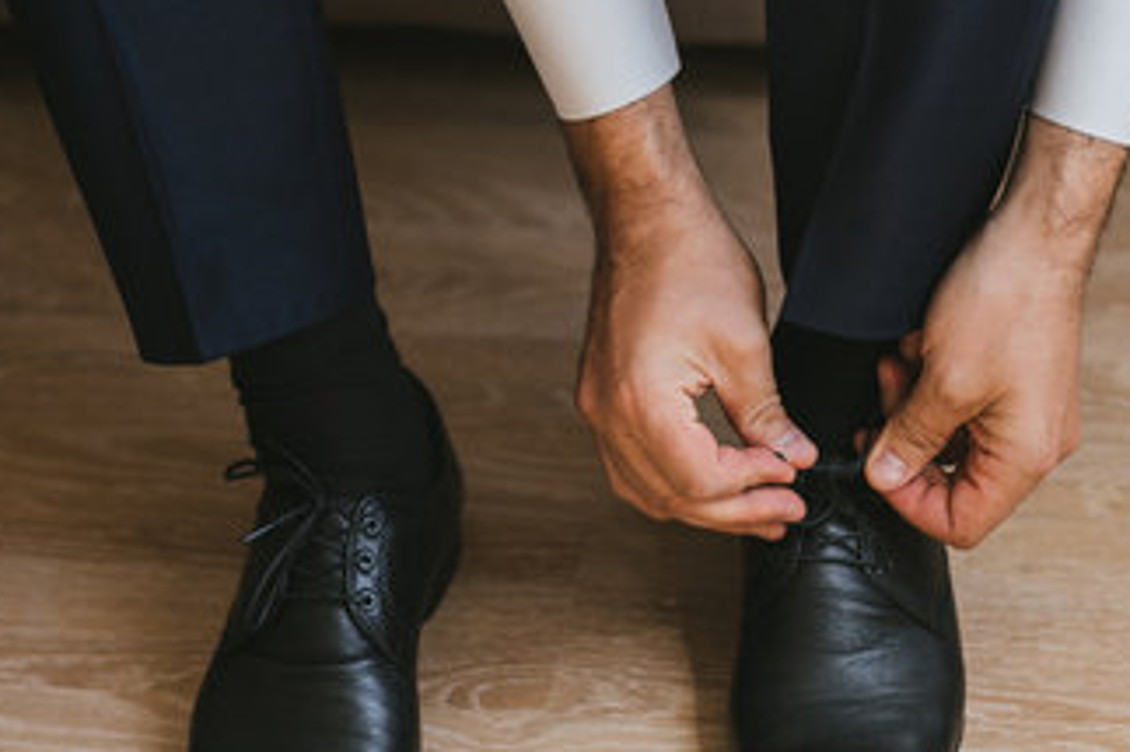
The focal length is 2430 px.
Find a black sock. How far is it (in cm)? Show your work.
Pixel: (341, 403)
Edges: (243, 351), (439, 463)
Size in the image = √((439 - 243)² + (463 - 351)²) = 226 px
Physical size ≈ 10.2 cm
Depth = focal length × physical size / size in the image = 2430 × 10.2 / 226 = 109.7 cm
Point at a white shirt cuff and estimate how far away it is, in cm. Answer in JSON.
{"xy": [589, 15], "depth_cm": 99.5}
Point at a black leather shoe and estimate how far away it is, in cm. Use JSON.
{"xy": [320, 683], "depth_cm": 108.3}
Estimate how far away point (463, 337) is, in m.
1.368
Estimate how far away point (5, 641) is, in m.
1.176
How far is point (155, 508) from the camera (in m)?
1.254
